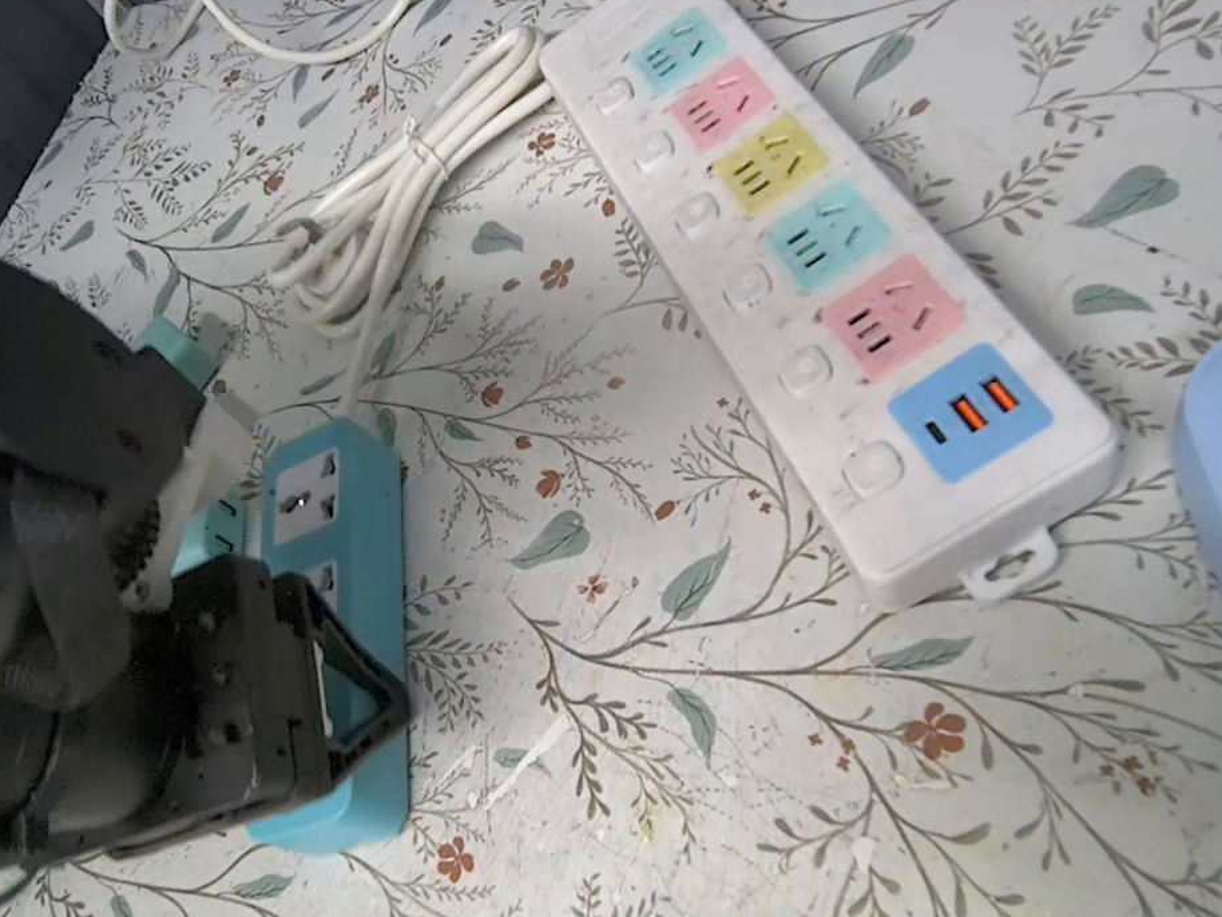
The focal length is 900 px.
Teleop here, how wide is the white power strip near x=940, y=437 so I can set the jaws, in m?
0.077

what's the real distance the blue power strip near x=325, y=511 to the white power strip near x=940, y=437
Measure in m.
0.230

